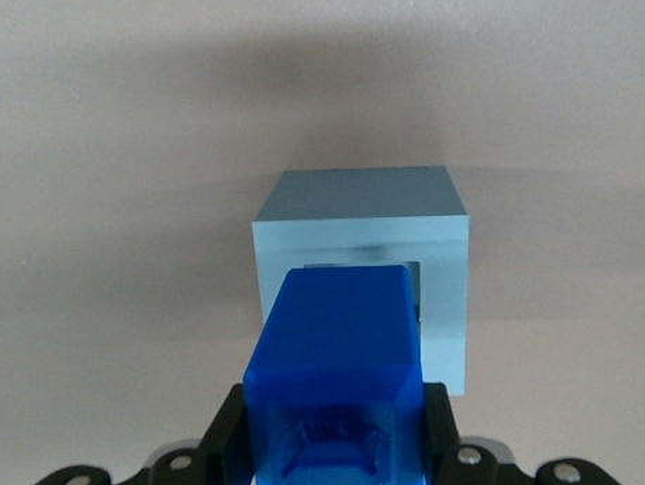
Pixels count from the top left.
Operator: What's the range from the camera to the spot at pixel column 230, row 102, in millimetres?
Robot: around 288 millimetres
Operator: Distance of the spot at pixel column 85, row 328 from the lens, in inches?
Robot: around 13.8 inches
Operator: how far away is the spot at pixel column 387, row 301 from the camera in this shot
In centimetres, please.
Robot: around 17.2 centimetres
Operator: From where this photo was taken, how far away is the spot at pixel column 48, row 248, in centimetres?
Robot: around 33.2 centimetres
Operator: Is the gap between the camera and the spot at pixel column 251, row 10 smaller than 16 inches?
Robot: yes
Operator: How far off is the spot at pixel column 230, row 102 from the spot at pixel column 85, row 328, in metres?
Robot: around 0.172 metres
